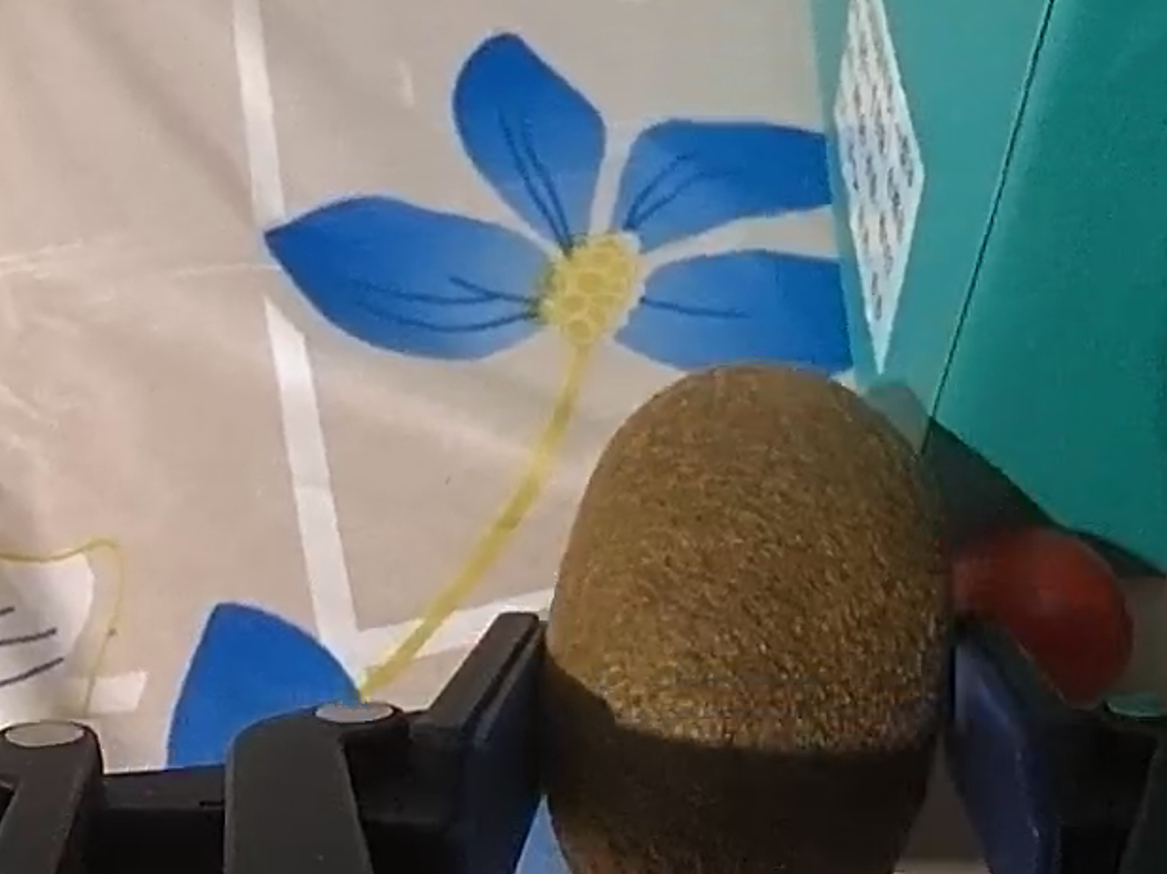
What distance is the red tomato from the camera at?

18.1 centimeters

